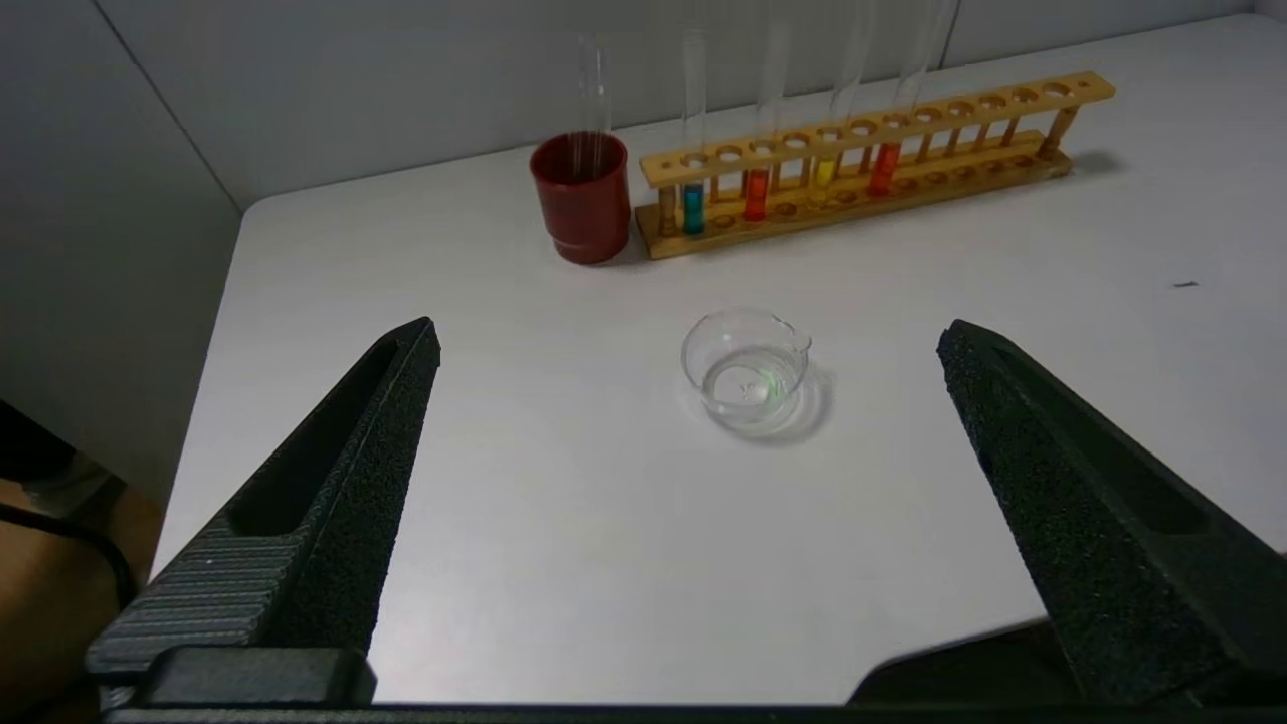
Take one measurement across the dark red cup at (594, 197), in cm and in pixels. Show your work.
Physical span ~ 7.3 cm
Edge pixels: (540, 201), (629, 195)
Apparent span = sqrt((629 - 540)**2 + (201 - 195)**2) = 89 px
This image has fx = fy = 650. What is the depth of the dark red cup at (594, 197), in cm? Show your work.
Distance from the camera = focal length * physical span / apparent span = 650 * 7.3 / 89 = 53.3 cm
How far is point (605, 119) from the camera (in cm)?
69.3
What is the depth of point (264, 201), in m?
0.683
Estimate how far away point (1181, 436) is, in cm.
42.6
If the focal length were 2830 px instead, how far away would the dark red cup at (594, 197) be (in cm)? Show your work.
Distance from the camera = focal length * physical span / apparent span = 2830 * 7.3 / 89 = 232.1 cm
